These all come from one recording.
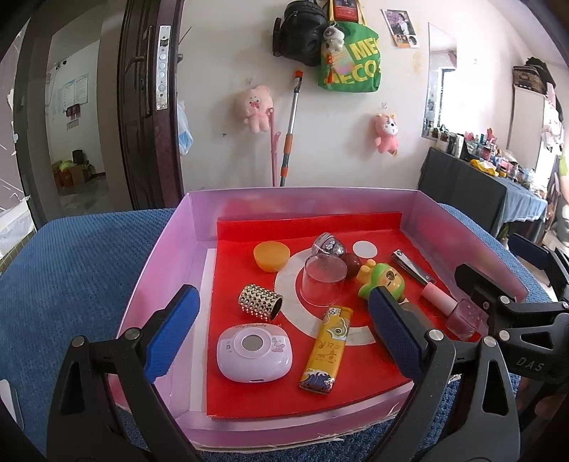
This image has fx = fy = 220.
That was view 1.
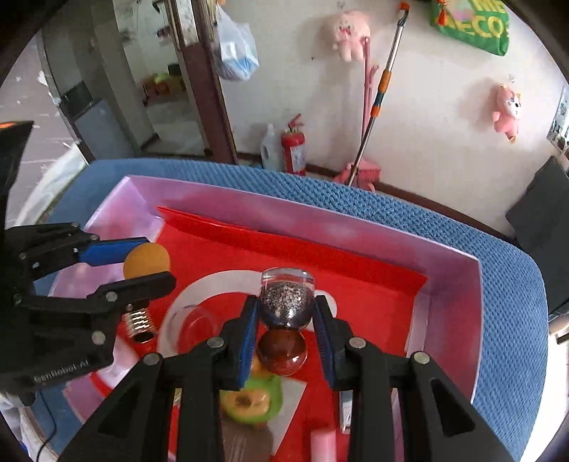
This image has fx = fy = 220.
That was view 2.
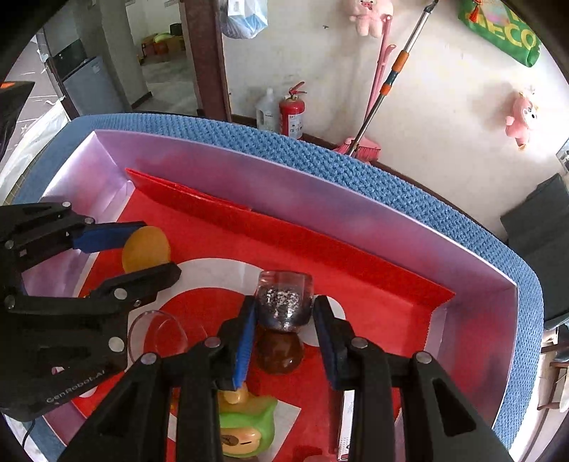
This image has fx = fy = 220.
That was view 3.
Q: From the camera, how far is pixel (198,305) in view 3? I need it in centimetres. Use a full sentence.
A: Looking through the camera, pixel (198,305) in view 3 is about 12.6 cm away.
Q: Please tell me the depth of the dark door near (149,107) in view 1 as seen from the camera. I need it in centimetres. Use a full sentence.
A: The dark door near (149,107) in view 1 lies at roughly 41.3 cm from the camera.
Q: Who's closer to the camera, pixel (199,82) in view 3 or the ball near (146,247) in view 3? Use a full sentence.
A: Of pixel (199,82) in view 3 and the ball near (146,247) in view 3, nearest the camera position is the ball near (146,247) in view 3.
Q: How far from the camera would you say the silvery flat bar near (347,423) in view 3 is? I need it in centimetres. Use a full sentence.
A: The scene depth at the silvery flat bar near (347,423) in view 3 is 9.3 cm.
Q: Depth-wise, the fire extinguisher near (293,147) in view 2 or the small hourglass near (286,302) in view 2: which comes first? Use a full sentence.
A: Comparing the fire extinguisher near (293,147) in view 2 and the small hourglass near (286,302) in view 2, the smaller distance from the camera belongs to the small hourglass.
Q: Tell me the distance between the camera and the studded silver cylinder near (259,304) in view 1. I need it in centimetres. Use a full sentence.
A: The studded silver cylinder near (259,304) in view 1 sits 16.4 cm from the camera.
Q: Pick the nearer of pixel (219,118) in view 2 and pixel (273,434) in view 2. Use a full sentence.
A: When pixel (219,118) in view 2 and pixel (273,434) in view 2 are compared by distance to the camera, the closer is pixel (273,434) in view 2.
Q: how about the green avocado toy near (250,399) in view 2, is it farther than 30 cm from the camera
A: No.
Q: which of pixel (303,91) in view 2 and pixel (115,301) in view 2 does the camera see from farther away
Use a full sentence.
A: Measured from the camera, the farther of pixel (303,91) in view 2 and pixel (115,301) in view 2 is pixel (303,91) in view 2.
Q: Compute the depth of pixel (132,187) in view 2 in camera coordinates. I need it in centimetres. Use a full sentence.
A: From the lens, pixel (132,187) in view 2 is about 18.3 cm away.
